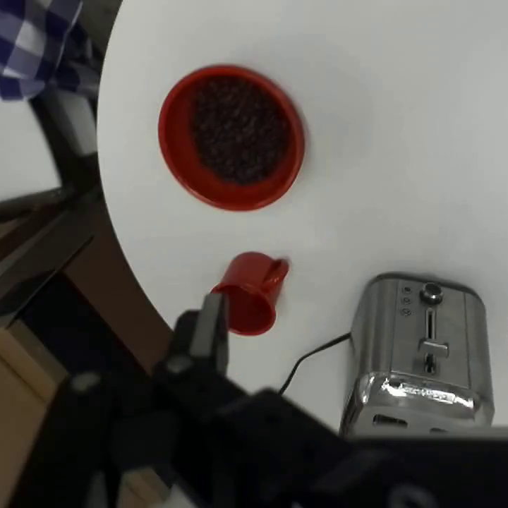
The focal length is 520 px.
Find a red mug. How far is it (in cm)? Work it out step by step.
Location: (249, 284)
Edges: (236, 332), (257, 253)
Apparent size = sqrt((257 - 236)**2 + (332 - 253)**2) = 82 px
Actual size ~ 11.4 cm
Depth = focal length * actual size / apparent size = 520 * 11.4 / 82 = 72.3 cm
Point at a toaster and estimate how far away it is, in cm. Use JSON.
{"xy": [421, 372], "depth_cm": 55.6}
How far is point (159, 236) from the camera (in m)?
0.758
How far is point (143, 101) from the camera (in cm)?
64.8
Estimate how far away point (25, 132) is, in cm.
97.3
